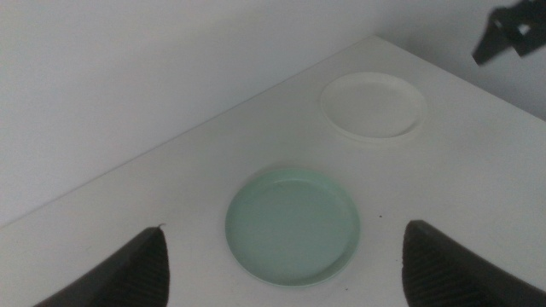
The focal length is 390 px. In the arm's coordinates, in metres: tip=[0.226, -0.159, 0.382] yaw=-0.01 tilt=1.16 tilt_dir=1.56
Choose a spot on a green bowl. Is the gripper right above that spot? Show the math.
Green bowl: at (293, 226)
Where the gripper would land: below the image
Error right in the image ≈ 0.013 m
Error up in the image ≈ 0.250 m
Image right, in the arm's axes = (cos(yaw), sin(yaw)) = (cos(-0.01), sin(-0.01)) = (1.000, -0.010)
Image up, in the arm's axes = (-sin(yaw), cos(yaw)) = (0.010, 1.000)
Move = error right × image right + error up × image up = 0.013 × (1.000, -0.010) + 0.250 × (0.010, 1.000) = (0.015, 0.250) m
New position = tip + move = (0.226, -0.159) + (0.015, 0.250) = (0.241, 0.091) m
Distance to move = √(0.015² + 0.250²) = 0.250 m
Lined up (within 0.02 m)? 0.250 ≥ 0.02, so no
